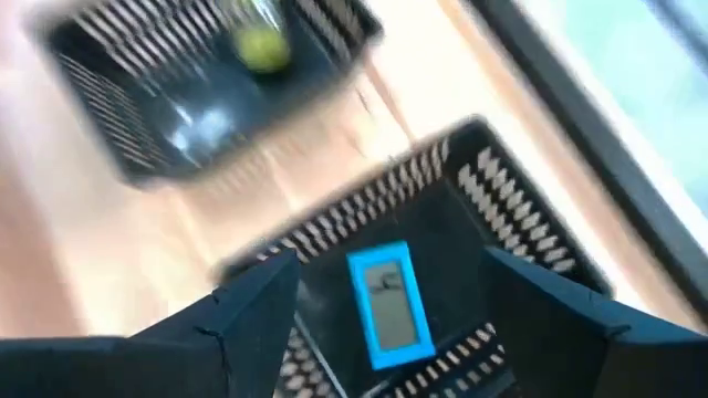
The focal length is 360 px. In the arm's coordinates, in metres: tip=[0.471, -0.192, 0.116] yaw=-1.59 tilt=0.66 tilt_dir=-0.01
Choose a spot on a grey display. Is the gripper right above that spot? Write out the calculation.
Grey display: at (392, 314)
Spot straight below the gripper: (381, 282)
Gap right in the image ≈ 0.006 m
Gap up in the image ≈ -0.018 m
Image right, in the arm's axes = (cos(yaw), sin(yaw)) = (cos(-1.59), sin(-1.59)) = (-0.019, -1.000)
Image up, in the arm's axes = (-sin(yaw), cos(yaw)) = (1.000, -0.019)
Move = gap right × image right + gap up × image up = 0.006 × (-0.019, -1.000) + (-0.018) × (1.000, -0.019) = (-0.018, -0.006) m
Goal = tip + move = (0.471, -0.192) + (-0.018, -0.006) = (0.453, -0.198) m
Length of the move = √((-0.018)² + (-0.006)²) = 0.019 m
Lined up (within 0.02 m)? 0.019 < 0.02, so yes
